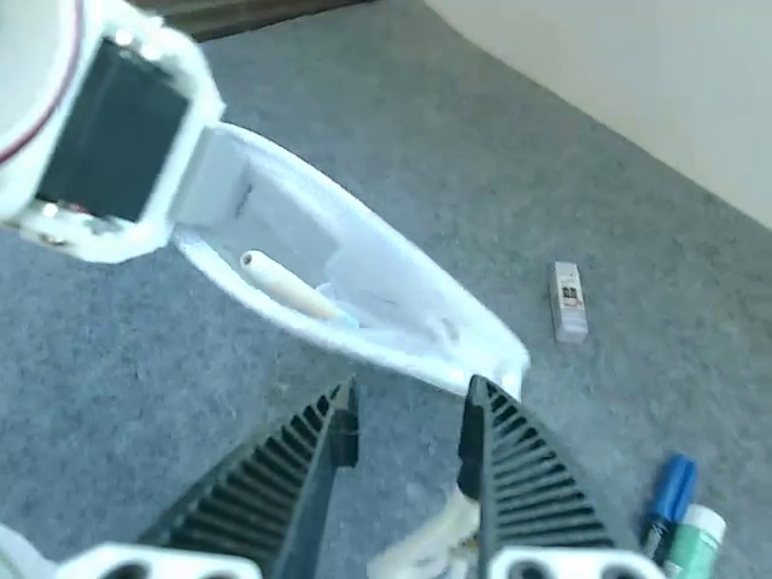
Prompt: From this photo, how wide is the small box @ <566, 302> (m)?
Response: 0.020 meters

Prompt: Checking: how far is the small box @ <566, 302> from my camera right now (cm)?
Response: 35.9 centimeters

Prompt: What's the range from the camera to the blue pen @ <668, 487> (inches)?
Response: 11.6 inches

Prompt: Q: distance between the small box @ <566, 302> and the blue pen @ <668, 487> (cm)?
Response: 12.3 centimeters

